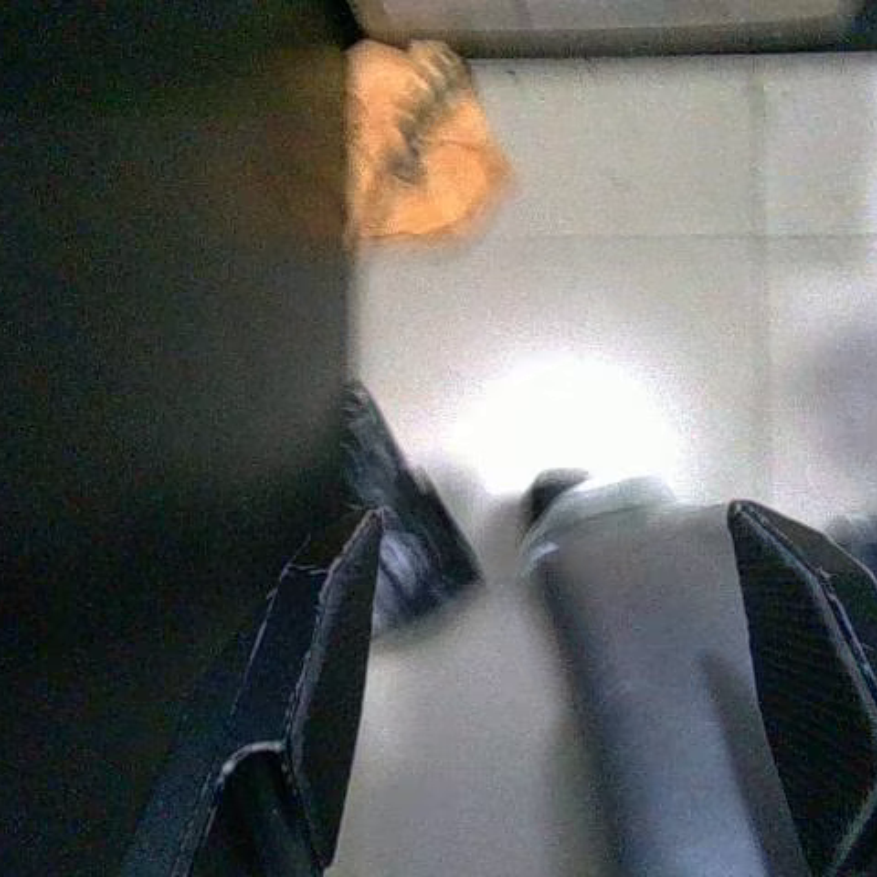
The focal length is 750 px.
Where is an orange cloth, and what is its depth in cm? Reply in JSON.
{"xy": [430, 169], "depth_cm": 61.5}
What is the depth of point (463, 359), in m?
0.625
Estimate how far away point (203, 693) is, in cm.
7.3
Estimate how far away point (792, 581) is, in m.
0.091
